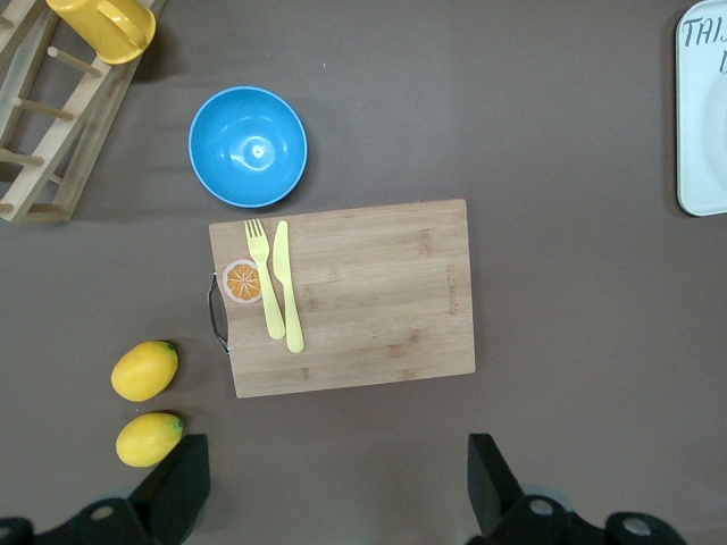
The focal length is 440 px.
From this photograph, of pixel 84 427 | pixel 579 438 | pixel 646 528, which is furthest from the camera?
pixel 579 438

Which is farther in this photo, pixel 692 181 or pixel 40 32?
pixel 692 181

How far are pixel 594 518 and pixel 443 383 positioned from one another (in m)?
0.329

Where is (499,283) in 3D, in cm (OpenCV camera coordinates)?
(17.8, 0.8, 59.5)

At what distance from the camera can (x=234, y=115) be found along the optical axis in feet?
1.700

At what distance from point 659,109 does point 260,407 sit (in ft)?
2.171

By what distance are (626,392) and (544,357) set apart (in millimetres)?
138

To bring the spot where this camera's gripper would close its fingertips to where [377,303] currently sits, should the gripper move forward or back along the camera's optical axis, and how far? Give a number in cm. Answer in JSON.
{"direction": "forward", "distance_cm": 41.4}

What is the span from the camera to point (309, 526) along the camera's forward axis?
0.643 m

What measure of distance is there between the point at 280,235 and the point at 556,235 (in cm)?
36.5

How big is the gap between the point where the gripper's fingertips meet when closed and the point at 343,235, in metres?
0.413

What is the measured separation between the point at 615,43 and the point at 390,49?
0.285 m

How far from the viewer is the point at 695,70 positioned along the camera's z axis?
0.557m

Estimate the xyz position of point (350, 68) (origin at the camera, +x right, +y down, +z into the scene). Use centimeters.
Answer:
(-2.1, -25.8, 54.0)

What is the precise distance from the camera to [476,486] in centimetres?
13.7

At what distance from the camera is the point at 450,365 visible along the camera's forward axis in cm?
59.8

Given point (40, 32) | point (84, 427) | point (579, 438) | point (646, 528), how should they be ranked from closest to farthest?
point (646, 528) < point (40, 32) < point (84, 427) < point (579, 438)

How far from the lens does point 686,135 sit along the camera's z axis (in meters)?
0.569

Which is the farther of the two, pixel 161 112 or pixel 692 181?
pixel 692 181

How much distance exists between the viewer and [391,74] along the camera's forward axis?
0.544m

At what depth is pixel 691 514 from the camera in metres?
0.673

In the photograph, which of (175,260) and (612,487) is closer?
(175,260)

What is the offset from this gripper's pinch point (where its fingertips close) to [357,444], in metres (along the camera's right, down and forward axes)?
(-0.004, 0.175, 0.460)

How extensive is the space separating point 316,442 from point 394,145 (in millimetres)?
419

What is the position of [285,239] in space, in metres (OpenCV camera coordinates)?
(-0.103, -0.048, 0.555)

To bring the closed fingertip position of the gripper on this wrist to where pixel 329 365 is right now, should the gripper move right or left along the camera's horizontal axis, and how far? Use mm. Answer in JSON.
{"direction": "left", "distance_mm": 40}

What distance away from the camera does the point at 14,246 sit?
21.81 inches
